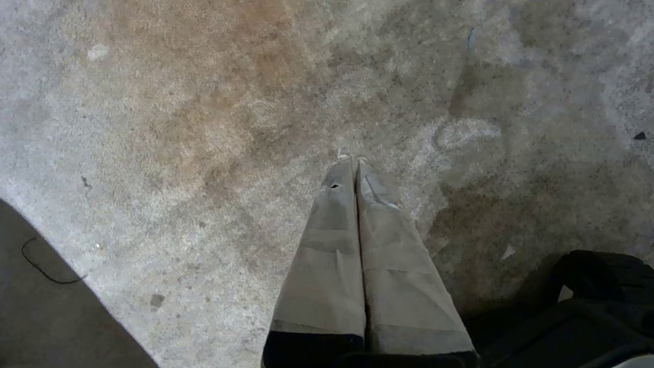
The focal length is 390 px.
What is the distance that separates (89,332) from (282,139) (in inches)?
16.08

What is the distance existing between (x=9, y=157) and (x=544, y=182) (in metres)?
0.706

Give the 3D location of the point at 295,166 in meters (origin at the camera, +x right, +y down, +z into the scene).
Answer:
(-0.042, -0.022, 0.496)

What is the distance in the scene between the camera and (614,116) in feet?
1.577

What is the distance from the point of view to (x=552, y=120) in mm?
482

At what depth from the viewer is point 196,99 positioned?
481 millimetres

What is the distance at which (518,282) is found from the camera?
527 mm

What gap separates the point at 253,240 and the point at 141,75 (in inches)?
10.03

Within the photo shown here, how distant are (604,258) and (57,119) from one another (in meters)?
0.681

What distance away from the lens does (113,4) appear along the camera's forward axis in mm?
460

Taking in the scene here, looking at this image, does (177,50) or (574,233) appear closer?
(177,50)

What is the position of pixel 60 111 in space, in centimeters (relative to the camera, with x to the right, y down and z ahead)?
(-34.7, -9.4, 48.9)

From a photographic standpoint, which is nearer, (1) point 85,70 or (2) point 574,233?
(1) point 85,70

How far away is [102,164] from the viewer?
0.501 m

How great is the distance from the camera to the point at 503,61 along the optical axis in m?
0.469

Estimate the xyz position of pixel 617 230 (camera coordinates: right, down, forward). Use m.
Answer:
(0.379, 0.060, 0.510)

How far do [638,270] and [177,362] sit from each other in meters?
0.597

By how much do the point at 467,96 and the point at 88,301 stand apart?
1.940 feet

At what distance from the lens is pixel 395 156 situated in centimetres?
49.3

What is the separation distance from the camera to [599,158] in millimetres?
491

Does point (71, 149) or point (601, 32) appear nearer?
point (601, 32)
